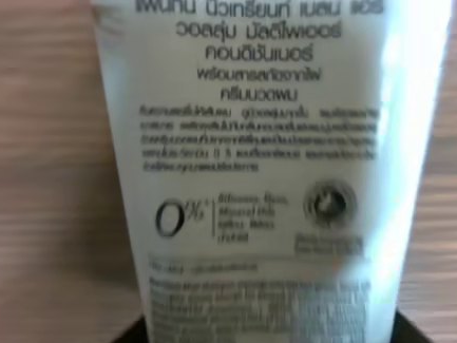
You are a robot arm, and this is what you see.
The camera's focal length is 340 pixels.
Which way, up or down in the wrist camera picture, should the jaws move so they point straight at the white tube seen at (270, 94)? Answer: Up
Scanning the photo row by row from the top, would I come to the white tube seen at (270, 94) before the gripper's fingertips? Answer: Yes
